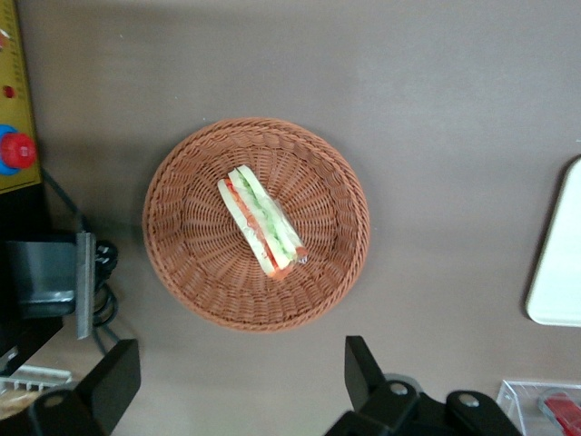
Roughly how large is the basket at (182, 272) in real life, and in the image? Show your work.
Physical size ≈ 29.2 cm
Opposite edges: (142, 225), (369, 225)
Size in pixels = 369 - 142 = 227 px
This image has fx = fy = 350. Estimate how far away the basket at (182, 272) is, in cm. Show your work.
Distance from the camera = focal length × physical size / size in pixels = 350 × 29.2 / 227 = 45.0 cm
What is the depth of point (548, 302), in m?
0.543
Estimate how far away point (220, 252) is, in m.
0.508
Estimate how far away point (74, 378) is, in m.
0.596
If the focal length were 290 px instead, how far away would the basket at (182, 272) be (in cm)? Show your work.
Distance from the camera = focal length × physical size / size in pixels = 290 × 29.2 / 227 = 37.3 cm
